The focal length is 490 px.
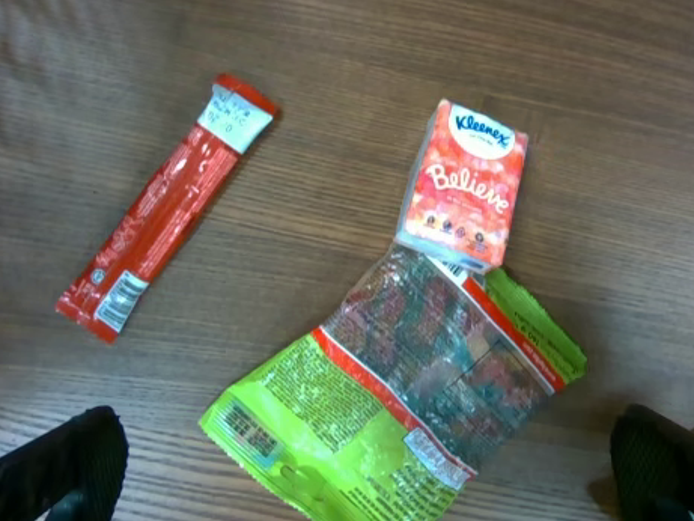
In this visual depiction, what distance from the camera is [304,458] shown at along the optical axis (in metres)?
0.268

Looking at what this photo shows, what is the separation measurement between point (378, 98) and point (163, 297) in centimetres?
15.8

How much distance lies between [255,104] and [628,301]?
243mm

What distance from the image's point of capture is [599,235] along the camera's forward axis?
280 mm

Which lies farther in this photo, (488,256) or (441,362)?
(441,362)

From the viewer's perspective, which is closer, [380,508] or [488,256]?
[488,256]

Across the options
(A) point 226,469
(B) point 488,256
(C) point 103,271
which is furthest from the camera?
(A) point 226,469

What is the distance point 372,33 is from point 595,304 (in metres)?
0.202

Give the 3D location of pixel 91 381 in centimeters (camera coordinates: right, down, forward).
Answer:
(-13.8, 6.5, 27.0)

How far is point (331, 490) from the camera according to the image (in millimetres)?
268

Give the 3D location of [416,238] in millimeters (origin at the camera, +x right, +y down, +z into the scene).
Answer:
(33, -10, 231)

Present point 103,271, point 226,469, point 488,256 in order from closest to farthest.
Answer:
point 488,256, point 103,271, point 226,469

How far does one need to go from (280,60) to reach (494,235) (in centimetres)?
14.3

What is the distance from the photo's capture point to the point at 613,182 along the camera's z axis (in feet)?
0.911

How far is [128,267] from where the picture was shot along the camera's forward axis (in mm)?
255

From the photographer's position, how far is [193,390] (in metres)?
0.275

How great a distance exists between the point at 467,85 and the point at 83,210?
21.5 cm

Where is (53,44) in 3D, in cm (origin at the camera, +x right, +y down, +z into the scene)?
(-14.6, -10.8, 25.0)

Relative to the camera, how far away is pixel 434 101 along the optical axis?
266 mm

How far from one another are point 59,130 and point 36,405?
0.481ft

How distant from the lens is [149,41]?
25.3 cm

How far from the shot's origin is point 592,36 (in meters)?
0.268

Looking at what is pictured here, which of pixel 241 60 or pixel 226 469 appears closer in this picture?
pixel 241 60
